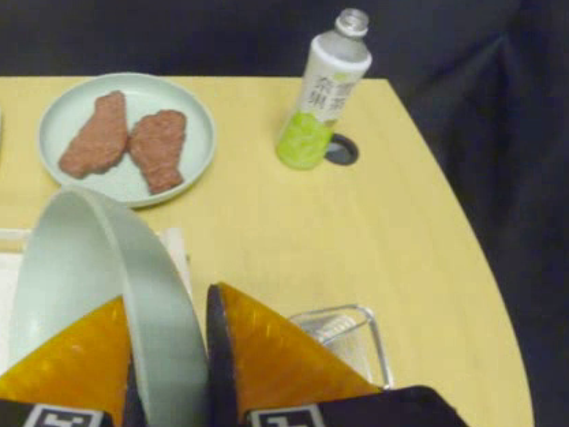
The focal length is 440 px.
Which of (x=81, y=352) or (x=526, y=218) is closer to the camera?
(x=81, y=352)

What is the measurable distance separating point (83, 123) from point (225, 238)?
239mm

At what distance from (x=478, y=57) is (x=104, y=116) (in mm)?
786

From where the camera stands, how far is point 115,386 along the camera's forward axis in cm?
9.2

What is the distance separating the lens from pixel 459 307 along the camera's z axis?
46.0 centimetres

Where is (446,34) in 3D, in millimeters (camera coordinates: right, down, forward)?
(343, -376, 766)

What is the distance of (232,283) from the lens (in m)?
0.424

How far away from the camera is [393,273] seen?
18.39 inches

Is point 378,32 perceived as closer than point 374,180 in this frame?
No

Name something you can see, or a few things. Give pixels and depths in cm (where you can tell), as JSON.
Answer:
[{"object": "wooden table", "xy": [280, 231], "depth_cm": 47.2}, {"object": "small bottle", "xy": [324, 92], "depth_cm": 42.1}, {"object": "small clear basket", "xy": [351, 336]}, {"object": "pale green plate", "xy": [89, 265]}]

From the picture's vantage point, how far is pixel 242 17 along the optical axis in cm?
62.6

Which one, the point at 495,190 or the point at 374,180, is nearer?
the point at 374,180

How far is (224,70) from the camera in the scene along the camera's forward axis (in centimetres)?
71.4

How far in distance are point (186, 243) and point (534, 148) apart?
75.2 cm

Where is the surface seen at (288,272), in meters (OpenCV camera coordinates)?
(0.006, 0.069, 0.445)

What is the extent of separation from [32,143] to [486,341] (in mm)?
594

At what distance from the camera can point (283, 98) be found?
0.592 meters

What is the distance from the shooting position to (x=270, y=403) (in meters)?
0.092
